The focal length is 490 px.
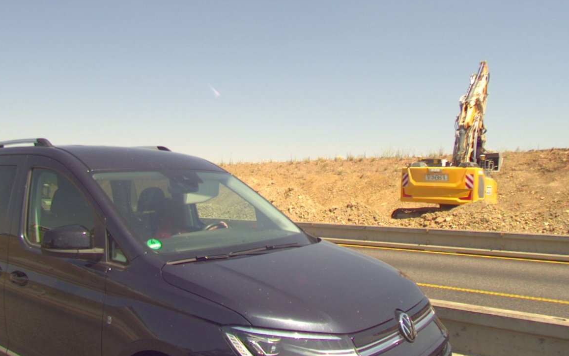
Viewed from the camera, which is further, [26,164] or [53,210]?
[53,210]

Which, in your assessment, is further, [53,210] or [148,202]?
[53,210]

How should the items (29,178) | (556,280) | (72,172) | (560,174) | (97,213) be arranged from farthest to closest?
(560,174)
(556,280)
(97,213)
(72,172)
(29,178)

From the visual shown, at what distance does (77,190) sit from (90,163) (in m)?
0.52

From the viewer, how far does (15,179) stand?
12.8 ft

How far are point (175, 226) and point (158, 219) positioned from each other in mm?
227

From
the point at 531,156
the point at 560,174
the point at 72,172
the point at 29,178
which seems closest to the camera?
the point at 29,178

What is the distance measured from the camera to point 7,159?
162 inches

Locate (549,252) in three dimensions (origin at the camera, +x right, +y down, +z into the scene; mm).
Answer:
(5044, 1413, 10114)

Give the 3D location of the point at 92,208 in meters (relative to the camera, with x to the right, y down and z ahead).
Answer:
(-2.06, 0.32, 5.04)

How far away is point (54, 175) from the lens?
13.8 ft

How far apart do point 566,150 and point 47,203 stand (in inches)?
1561

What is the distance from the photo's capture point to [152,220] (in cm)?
425

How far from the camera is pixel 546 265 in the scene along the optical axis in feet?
31.4

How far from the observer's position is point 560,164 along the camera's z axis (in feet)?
118

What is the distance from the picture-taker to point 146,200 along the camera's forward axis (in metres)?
4.49

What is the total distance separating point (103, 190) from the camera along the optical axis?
15.1 feet

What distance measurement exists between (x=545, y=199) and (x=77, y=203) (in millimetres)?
34357

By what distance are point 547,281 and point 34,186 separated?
24.6 feet

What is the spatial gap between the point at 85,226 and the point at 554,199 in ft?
113

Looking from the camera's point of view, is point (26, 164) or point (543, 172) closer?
point (26, 164)

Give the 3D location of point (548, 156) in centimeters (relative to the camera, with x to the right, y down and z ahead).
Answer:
(1875, -150, 3766)

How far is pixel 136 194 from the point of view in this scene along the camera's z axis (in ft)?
14.7
